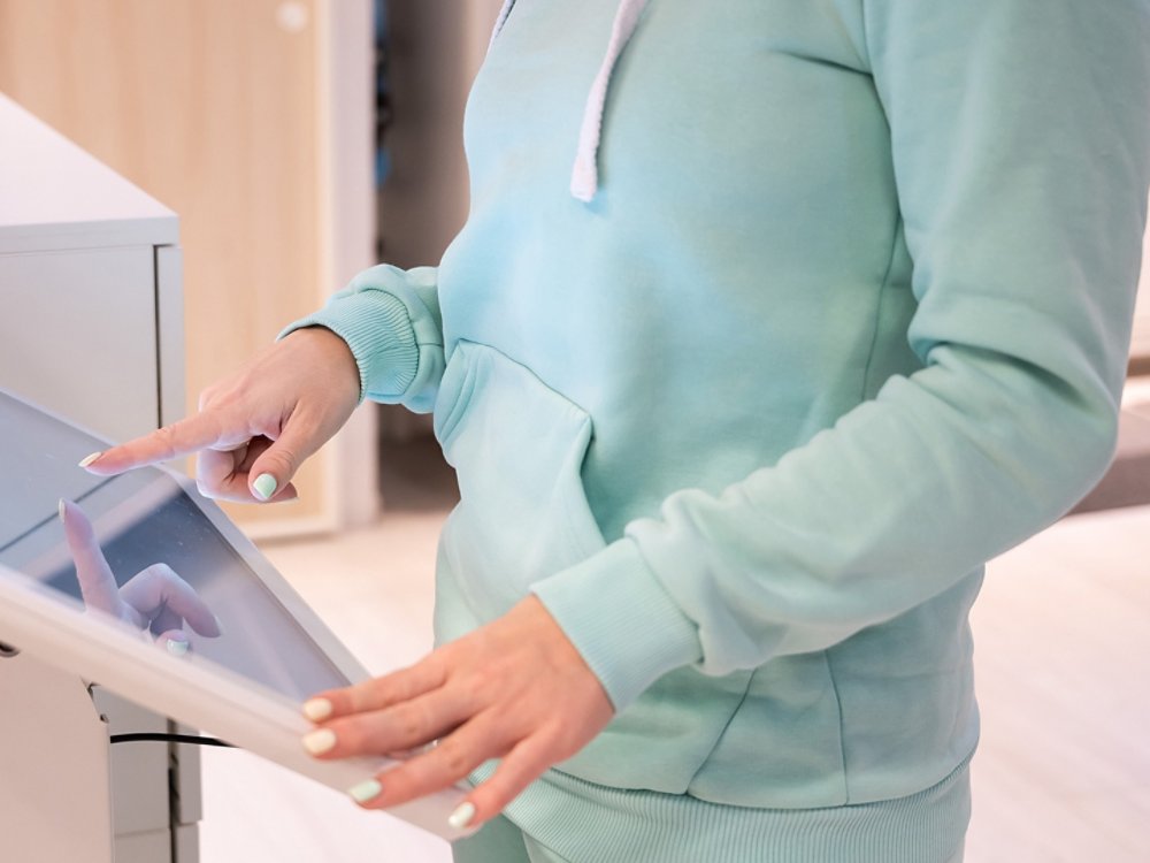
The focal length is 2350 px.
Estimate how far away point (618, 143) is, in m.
1.426
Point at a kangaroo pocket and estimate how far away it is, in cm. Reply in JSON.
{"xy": [511, 478], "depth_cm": 153.2}
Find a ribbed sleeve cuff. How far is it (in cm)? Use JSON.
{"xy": [620, 620], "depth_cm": 131.0}
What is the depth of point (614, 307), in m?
1.434
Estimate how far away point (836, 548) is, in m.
1.313
